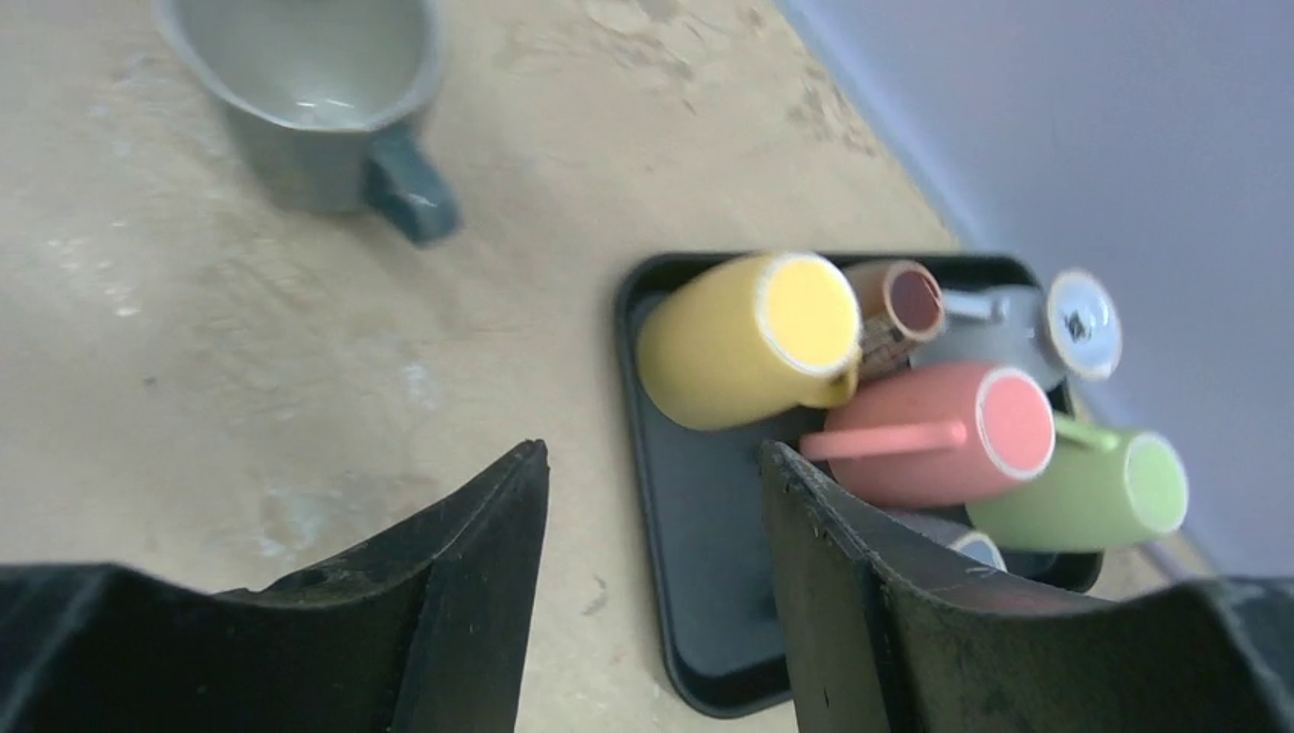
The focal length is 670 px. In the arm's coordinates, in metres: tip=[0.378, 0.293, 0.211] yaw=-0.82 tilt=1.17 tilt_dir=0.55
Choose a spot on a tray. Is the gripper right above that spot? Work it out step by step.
Tray: pixel (717, 611)
Going straight down, the gripper lands at: (483, 544)
Error right in the picture ≈ 0.126 m
Error up in the picture ≈ -0.032 m
Picture right, in the arm's axes = (cos(yaw), sin(yaw)) = (cos(-0.82), sin(-0.82)) = (0.682, -0.731)
Picture up, in the arm's axes = (-sin(yaw), cos(yaw)) = (0.731, 0.682)
Move = error right × picture right + error up × picture up = 0.126 × (0.682, -0.731) + (-0.032) × (0.731, 0.682) = (0.063, -0.114) m
Target = tip + move = (0.378, 0.293) + (0.063, -0.114) = (0.441, 0.179) m
Distance to move = √(0.063² + (-0.114)²) = 0.130 m
Lined up (within 0.02 m)? 0.130 ≥ 0.02, so no
